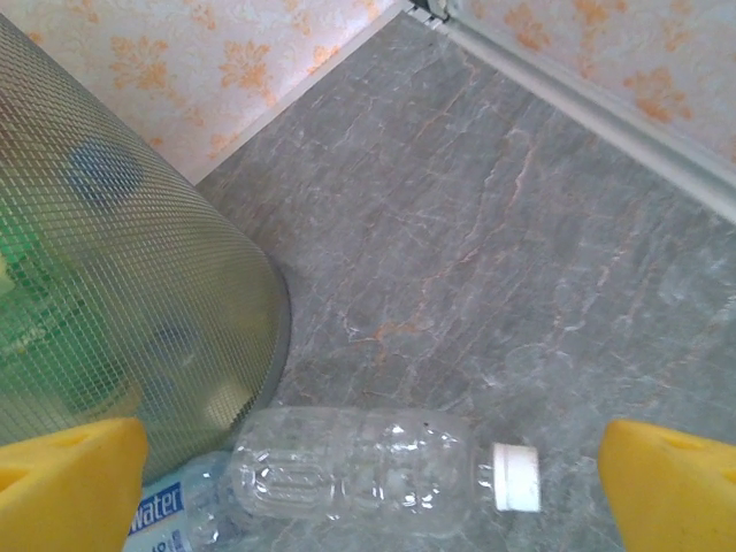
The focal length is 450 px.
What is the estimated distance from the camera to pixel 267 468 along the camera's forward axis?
9.47 inches

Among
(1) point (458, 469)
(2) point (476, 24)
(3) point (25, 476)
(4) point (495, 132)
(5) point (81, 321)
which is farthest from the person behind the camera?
(2) point (476, 24)

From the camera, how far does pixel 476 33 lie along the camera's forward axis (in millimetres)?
409

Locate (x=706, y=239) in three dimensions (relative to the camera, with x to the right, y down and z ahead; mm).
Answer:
(196, -19, 262)

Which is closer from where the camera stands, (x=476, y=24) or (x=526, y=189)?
(x=526, y=189)

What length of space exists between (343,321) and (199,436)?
121mm

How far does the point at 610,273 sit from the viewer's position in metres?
0.28

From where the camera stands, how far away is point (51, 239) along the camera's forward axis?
0.17m

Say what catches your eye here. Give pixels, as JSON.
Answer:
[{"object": "clear bottle", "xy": [357, 466]}]

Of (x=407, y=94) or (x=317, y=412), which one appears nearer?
(x=317, y=412)

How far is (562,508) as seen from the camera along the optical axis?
0.775 feet

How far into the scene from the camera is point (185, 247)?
0.25 metres

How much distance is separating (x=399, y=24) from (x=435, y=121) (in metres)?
0.14

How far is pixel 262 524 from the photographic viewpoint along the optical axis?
29.3cm

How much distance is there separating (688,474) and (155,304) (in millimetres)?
218

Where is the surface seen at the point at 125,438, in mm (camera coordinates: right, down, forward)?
(-48, 32, 86)

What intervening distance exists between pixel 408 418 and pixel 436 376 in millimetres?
55

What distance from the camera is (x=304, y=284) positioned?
357 mm
